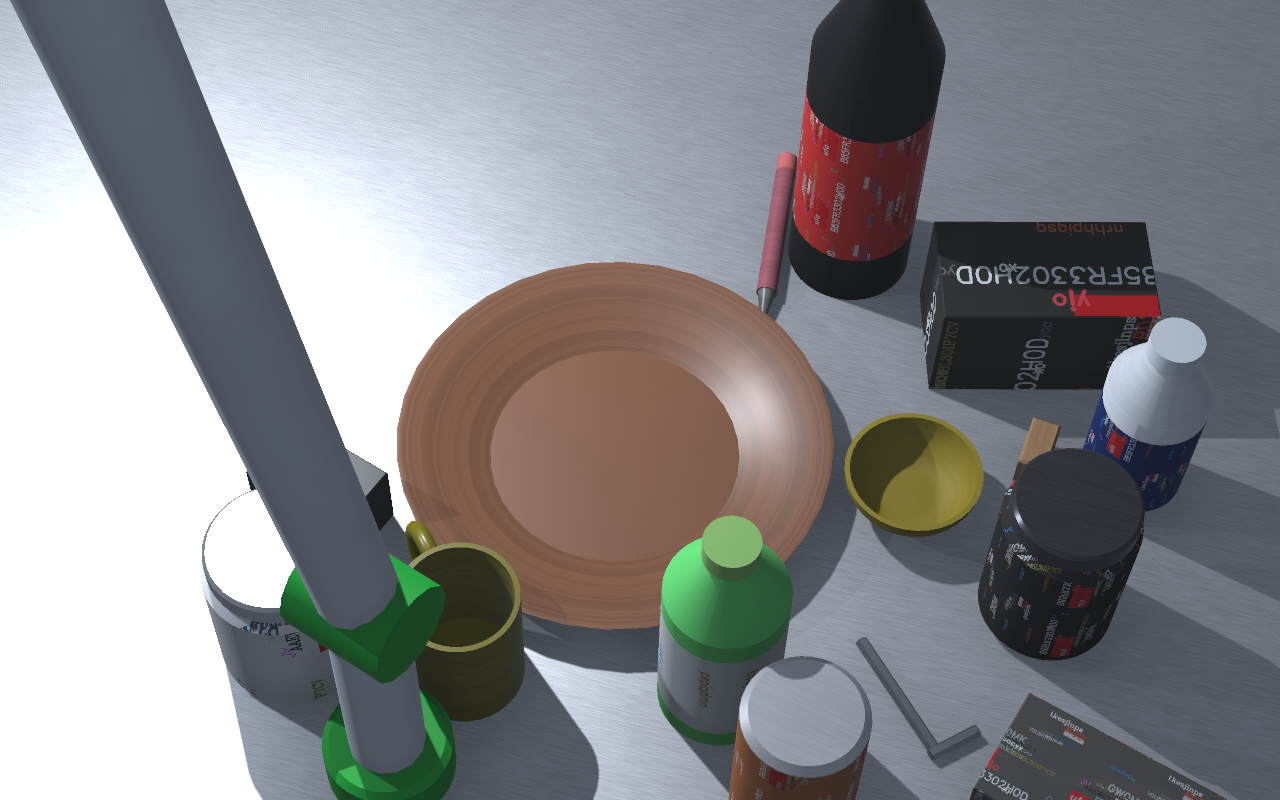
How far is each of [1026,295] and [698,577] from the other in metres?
0.307

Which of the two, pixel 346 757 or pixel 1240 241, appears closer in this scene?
pixel 346 757

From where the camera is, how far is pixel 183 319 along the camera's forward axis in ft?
2.575

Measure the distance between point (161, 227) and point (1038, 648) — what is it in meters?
0.669

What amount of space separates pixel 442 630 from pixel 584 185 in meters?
0.335

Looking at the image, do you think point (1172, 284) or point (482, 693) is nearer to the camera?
point (482, 693)

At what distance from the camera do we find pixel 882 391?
4.467 ft

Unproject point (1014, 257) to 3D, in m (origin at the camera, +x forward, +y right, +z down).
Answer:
(1.325, 0.221, -0.084)

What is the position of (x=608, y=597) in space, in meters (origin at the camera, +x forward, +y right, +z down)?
(1.263, -0.018, 0.111)

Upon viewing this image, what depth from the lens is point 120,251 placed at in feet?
4.632

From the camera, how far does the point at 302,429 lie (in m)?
0.870

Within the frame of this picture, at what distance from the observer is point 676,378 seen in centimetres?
136.0

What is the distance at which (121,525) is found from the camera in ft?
4.268

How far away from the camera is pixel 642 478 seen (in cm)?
131.9

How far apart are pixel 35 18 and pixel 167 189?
9.0 cm

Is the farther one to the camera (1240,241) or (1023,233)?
(1240,241)

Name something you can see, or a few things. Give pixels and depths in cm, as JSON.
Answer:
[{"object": "jar", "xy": [1061, 553], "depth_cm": 116.9}, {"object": "hex key", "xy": [910, 711], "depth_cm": 123.5}]

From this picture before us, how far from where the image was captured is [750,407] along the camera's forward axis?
134.4 centimetres
